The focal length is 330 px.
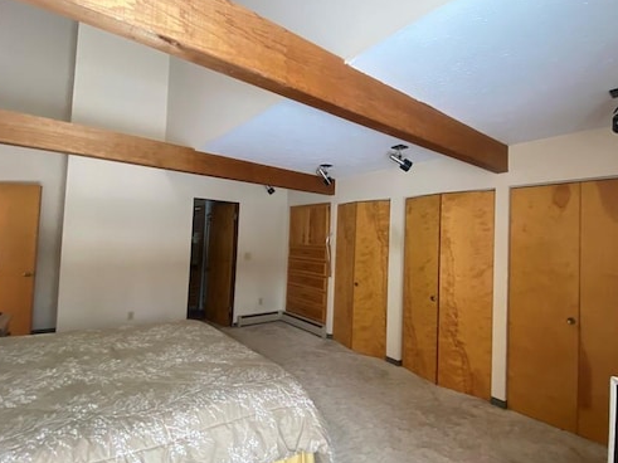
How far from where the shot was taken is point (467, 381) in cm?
309

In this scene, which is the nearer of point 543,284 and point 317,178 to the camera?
point 543,284

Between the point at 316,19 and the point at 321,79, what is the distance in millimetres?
696

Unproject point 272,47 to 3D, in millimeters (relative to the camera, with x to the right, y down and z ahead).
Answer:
(-148, -768, 1355)

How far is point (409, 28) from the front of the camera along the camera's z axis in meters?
1.40

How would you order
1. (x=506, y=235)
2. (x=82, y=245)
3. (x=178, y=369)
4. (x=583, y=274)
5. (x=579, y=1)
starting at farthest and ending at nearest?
(x=82, y=245) → (x=506, y=235) → (x=583, y=274) → (x=178, y=369) → (x=579, y=1)

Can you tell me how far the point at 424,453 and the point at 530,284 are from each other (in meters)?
1.62

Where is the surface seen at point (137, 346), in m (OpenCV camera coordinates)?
(-1.17, 0.79, 2.33)

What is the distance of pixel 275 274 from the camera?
5800 mm

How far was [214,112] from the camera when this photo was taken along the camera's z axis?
317cm

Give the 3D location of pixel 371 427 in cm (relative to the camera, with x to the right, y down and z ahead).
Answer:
(48, 147, 246)

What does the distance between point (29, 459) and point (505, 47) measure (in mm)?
2492

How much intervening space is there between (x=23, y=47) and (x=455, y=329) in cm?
621

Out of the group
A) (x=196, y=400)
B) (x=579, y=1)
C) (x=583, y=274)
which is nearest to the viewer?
(x=579, y=1)

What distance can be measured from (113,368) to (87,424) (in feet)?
1.94

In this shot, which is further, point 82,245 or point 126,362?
point 82,245

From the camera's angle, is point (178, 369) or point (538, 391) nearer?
point (178, 369)

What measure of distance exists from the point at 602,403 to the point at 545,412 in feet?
1.37

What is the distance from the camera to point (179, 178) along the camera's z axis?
4916 mm

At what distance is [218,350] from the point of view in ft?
7.43

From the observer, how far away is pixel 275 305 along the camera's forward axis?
578 centimetres

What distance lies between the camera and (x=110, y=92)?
4.48 metres

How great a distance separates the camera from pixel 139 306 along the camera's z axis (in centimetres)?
464
